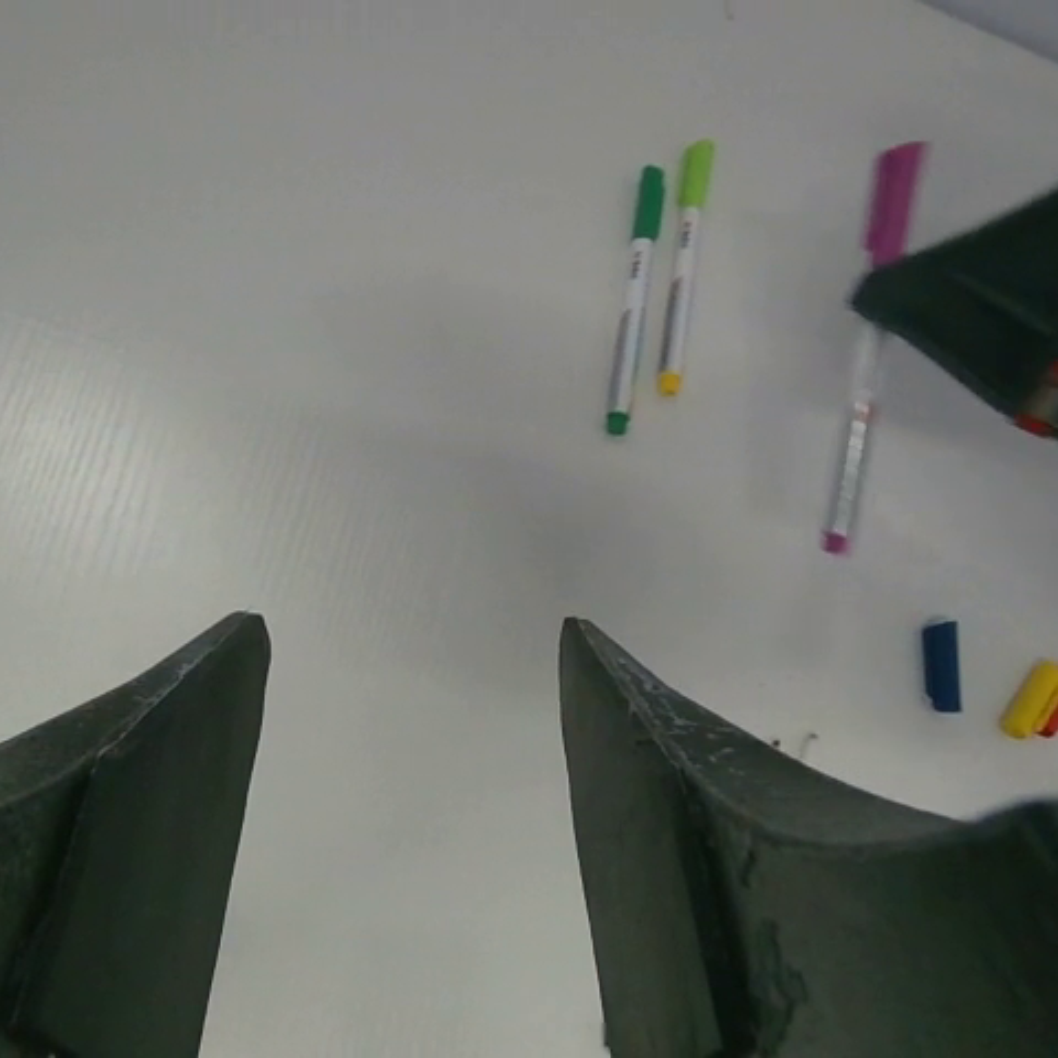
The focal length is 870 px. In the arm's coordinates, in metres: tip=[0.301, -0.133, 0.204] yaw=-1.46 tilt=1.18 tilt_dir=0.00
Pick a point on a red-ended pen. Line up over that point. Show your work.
Red-ended pen: pixel (898, 166)
Spot straight below the gripper: (323, 727)
Gap right in the picture ≈ 0.166 m
Gap up in the picture ≈ 0.178 m
Picture right, in the arm's axes = (cos(yaw), sin(yaw)) = (cos(-1.46), sin(-1.46)) = (0.111, -0.994)
Picture up, in the arm's axes = (-sin(yaw), cos(yaw)) = (0.994, 0.111)
Move = gap right × picture right + gap up × picture up = 0.166 × (0.111, -0.994) + 0.178 × (0.994, 0.111) = (0.195, -0.145) m
Goal = tip + move = (0.301, -0.133) + (0.195, -0.145) = (0.496, -0.278) m
Length of the move = √(0.195² + (-0.145)²) = 0.243 m
Lined up before the move (within 0.02 m)? 0.243 ≥ 0.02, so no
